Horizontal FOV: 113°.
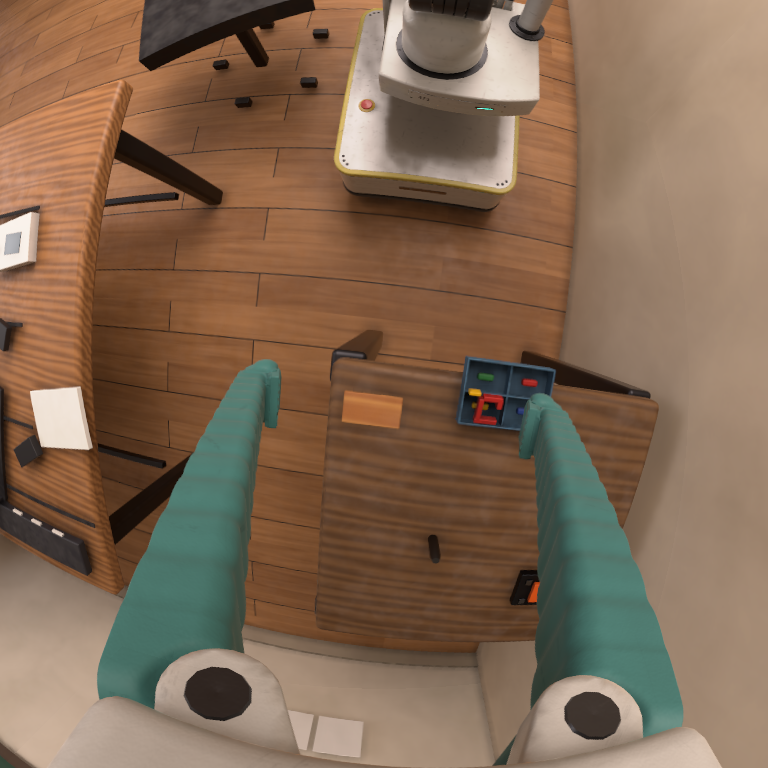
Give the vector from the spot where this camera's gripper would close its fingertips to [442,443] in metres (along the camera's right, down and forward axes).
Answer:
(0.078, 0.077, 0.300)

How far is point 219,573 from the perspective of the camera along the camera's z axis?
0.224ft

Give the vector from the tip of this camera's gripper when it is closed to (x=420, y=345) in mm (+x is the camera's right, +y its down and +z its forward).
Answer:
(110, -148, 1015)

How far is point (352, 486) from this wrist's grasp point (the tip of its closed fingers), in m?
0.360

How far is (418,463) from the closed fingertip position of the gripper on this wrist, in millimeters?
329

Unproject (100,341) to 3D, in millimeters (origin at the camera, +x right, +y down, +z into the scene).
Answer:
(-1223, -183, 1358)

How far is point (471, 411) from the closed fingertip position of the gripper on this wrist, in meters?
0.311

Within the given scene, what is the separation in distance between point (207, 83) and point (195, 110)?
5.35 inches

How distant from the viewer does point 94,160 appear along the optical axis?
0.531 meters

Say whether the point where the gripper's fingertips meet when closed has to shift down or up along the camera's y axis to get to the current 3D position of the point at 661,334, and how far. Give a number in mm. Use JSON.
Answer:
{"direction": "up", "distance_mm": 129}

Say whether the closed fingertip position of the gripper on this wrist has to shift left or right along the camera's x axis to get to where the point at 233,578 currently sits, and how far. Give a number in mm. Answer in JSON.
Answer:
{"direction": "left", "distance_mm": 47}

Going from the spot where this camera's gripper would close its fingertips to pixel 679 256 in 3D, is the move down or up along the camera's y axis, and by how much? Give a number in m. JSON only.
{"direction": "up", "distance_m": 0.296}

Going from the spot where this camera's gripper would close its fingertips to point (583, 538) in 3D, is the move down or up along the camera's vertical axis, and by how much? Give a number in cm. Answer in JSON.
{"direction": "down", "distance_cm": 2.7}

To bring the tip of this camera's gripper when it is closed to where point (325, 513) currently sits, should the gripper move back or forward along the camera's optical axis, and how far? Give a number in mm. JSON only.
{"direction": "forward", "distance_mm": 333}

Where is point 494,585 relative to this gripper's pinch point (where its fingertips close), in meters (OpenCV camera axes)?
(0.197, 0.368, 0.351)

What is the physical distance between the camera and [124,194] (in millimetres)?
1237

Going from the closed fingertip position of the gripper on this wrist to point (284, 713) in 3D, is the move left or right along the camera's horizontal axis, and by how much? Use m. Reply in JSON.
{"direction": "left", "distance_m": 0.027}

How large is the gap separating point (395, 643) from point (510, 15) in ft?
7.773

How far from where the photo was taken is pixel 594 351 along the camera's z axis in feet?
3.418

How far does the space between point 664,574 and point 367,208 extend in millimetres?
1339
